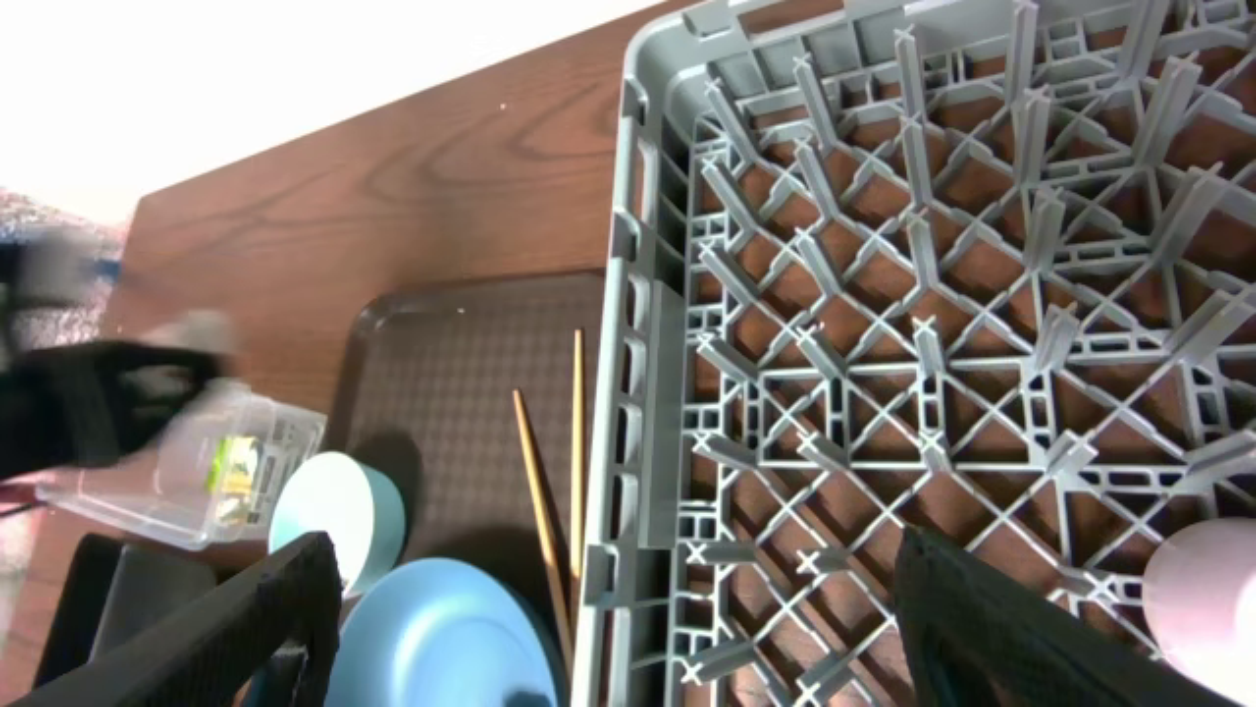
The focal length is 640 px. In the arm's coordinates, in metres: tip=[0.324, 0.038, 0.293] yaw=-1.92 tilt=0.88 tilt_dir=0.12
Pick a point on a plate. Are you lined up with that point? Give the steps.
Plate: pixel (442, 645)
Where the gripper would land if lowered vertically: (885, 574)
Offset right in the picture ≈ -0.306 m
Offset up in the picture ≈ -0.051 m
Picture right, in the arm's axes = (cos(yaw), sin(yaw)) = (cos(-1.92), sin(-1.92)) = (-0.342, -0.940)
Picture up, in the arm's axes = (-sin(yaw), cos(yaw)) = (0.940, -0.342)
Move = offset right * picture right + offset up * picture up = -0.306 * (-0.342, -0.940) + (-0.051) * (0.940, -0.342) = (0.057, 0.305) m
Goal = tip + move = (0.324, 0.038) + (0.057, 0.305) = (0.381, 0.343) m
Distance to move = sqrt(0.057^2 + 0.305^2) = 0.310 m
Lined up (within 0.02 m)? 0.310 >= 0.02, so no
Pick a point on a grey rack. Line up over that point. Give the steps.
Grey rack: pixel (756, 177)
Where the gripper would land if lowered vertically: (885, 574)
Offset right in the picture ≈ -0.054 m
Offset up in the picture ≈ 0.259 m
Picture right, in the arm's axes = (cos(yaw), sin(yaw)) = (cos(-1.92), sin(-1.92)) = (-0.342, -0.940)
Picture up, in the arm's axes = (-sin(yaw), cos(yaw)) = (0.940, -0.342)
Move = offset right * picture right + offset up * picture up = -0.054 * (-0.342, -0.940) + 0.259 * (0.940, -0.342) = (0.262, -0.038) m
Goal = tip + move = (0.324, 0.038) + (0.262, -0.038) = (0.586, 0.000) m
Distance to move = sqrt(0.262^2 + (-0.038)^2) = 0.265 m
Lined up to begin with (within 0.02 m)? 0.265 >= 0.02, so no
